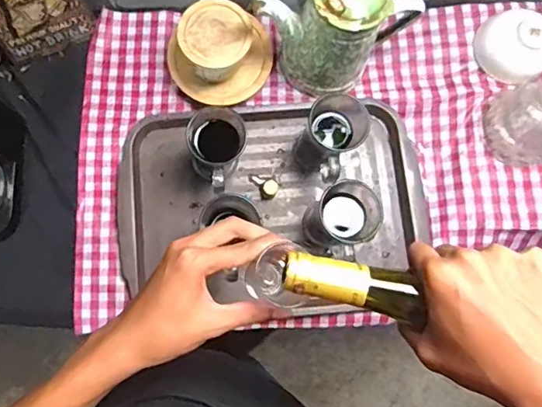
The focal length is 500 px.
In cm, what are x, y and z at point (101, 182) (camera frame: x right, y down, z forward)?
(-25.5, -3.2, 72.9)

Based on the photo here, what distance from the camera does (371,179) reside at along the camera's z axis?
77.1 centimetres

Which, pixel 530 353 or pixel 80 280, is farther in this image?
pixel 80 280

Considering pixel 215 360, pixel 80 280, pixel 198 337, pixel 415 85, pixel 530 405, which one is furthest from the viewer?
pixel 415 85

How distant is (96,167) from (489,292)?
0.58 meters

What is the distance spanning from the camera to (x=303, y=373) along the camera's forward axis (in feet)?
4.72

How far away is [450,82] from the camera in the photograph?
0.79 m

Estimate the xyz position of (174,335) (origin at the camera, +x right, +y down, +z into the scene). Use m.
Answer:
(-0.072, 0.095, 0.367)

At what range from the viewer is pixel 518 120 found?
0.71 m

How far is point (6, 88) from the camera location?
2.439 ft

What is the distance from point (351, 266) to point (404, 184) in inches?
17.43

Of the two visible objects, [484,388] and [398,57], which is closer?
[484,388]

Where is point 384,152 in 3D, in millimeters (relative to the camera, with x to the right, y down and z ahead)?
(171, -80, 784)

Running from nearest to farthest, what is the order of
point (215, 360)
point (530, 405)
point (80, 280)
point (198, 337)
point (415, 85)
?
point (530, 405) < point (198, 337) < point (215, 360) < point (80, 280) < point (415, 85)

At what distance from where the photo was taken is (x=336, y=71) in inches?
27.78

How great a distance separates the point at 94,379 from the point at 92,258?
1.246ft

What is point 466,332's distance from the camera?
325 mm

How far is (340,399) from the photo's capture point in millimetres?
1436

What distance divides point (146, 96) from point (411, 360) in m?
1.09

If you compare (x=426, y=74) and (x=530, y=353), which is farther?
(x=426, y=74)

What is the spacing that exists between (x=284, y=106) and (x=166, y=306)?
48.4 cm

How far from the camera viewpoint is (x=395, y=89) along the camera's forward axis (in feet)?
2.57

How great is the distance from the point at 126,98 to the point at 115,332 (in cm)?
48.4
